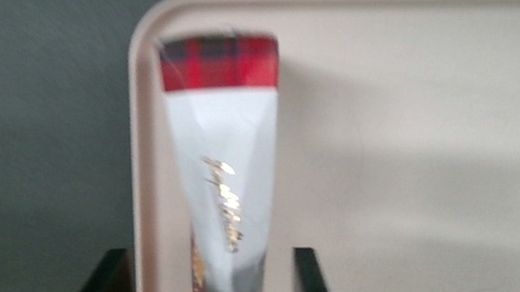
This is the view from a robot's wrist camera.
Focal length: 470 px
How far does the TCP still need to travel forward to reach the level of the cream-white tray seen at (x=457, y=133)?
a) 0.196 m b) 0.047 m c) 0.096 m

c

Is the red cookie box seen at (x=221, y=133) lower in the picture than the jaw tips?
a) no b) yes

a

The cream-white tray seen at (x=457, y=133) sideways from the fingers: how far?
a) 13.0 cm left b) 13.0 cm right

b

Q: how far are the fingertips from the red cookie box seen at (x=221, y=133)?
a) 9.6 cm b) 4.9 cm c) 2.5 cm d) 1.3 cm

b

